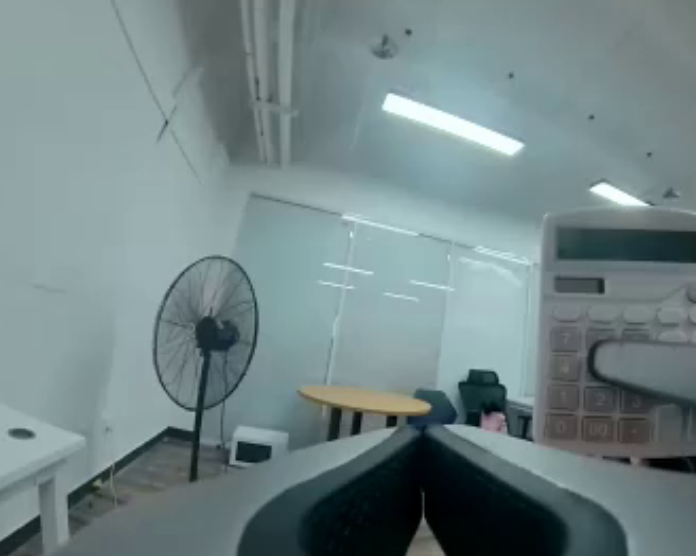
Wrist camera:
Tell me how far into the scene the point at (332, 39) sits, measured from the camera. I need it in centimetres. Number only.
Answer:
245.7
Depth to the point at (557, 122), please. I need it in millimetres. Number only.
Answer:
2685
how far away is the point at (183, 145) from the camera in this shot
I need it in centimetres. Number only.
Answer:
198.2
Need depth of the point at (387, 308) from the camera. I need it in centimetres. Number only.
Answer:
295.1
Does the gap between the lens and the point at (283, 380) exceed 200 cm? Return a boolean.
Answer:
true
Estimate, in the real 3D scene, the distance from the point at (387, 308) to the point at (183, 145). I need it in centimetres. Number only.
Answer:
209.7
